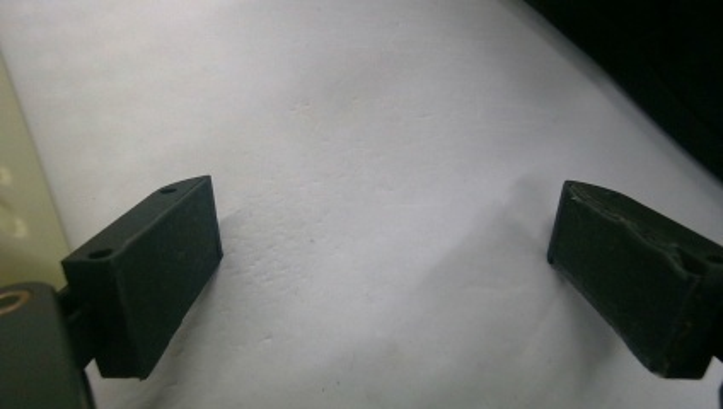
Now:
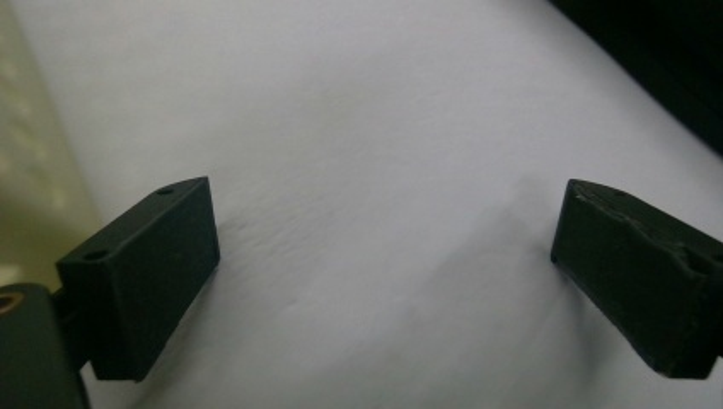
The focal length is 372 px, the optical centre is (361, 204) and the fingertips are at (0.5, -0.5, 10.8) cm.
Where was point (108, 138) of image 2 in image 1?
[83, 157]
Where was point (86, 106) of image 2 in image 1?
[61, 122]
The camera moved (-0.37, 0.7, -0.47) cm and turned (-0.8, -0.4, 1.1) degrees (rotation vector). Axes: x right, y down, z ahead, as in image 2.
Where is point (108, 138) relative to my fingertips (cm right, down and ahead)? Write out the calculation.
Match in image 1: (83, 157)
Lens distortion: small
Corrected for the turn = (83, 157) rotated by (0.8, 0.4, -1.1) degrees = (86, 157)
Disparity in x = 86 − 108 = -22 px
Pixels from centre = 86 − 361 = -275 px
Depth = (focal length × move right − pixels from centre × move ahead) / disparity = (372 × (-0.37) − (-275) × (-0.47)) / (-22) = (-137.64 − 129.25) / (-22) = -266.89 / (-22) = 12.1 cm
Right of the camera ≈ -8.4 cm
Down from the camera ≈ -2.2 cm
From the fingertips = (right, down, depth) − fingertips = (-8.4, -2.2, 12.1) − (0.5, -0.5, 10.8) = (-8.9, -1.7, 1.3) cm
Between the fingers? no
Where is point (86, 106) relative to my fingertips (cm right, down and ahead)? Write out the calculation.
Match in image 1: (61, 122)
Lens distortion: small
Corrected for the turn = (61, 122) rotated by (0.8, 0.4, -1.1) degrees = (63, 123)
Disparity in x = 63 − 86 = -23 px
Pixels from centre = 63 − 361 = -298 px
Depth = (focal length × move right − pixels from centre × move ahead) / disparity = (372 × (-0.37) − (-298) × (-0.47)) / (-23) = (-137.64 − 140.06) / (-23) = -277.7 / (-23) = 12.1 cm
Right of the camera ≈ -9.1 cm
Down from the camera ≈ -3.2 cm
From the fingertips = (right, down, depth) − fingertips = (-9.1, -3.2, 12.1) − (0.5, -0.5, 10.8) = (-9.6, -2.7, 1.3) cm
Between the fingers? no
